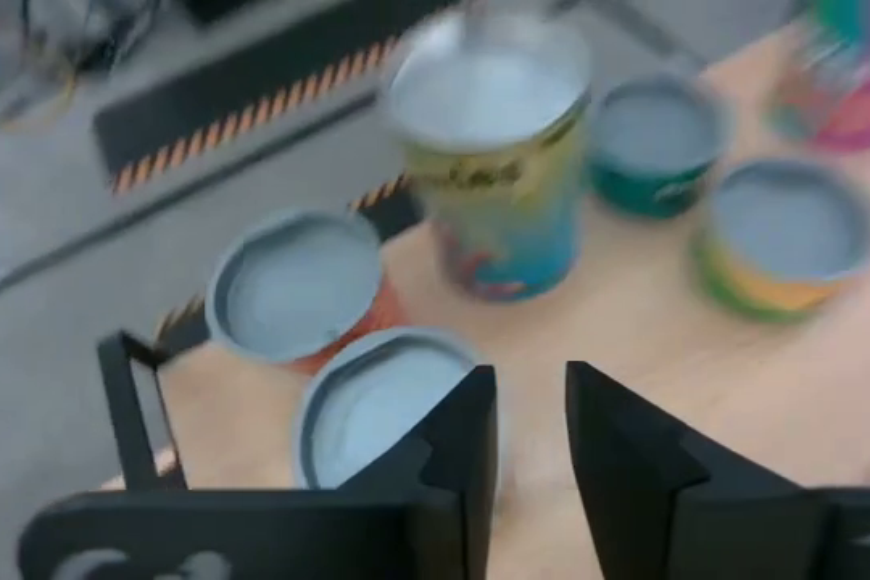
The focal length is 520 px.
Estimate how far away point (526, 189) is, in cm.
17.1
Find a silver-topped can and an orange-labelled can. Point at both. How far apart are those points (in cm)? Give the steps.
Silver-topped can: at (382, 408), depth ≈ 16.6 cm
Orange-labelled can: at (297, 290), depth ≈ 19.0 cm
Gap in the image plane ≈ 5.2 cm
Depth gap = 19.0 - 16.6 = 2.4 cm
Distance = √(gap in the image plane² + depth gap²) = √(5.2² + 2.4²) = 5.7 cm
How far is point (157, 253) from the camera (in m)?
1.51
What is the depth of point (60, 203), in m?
1.66
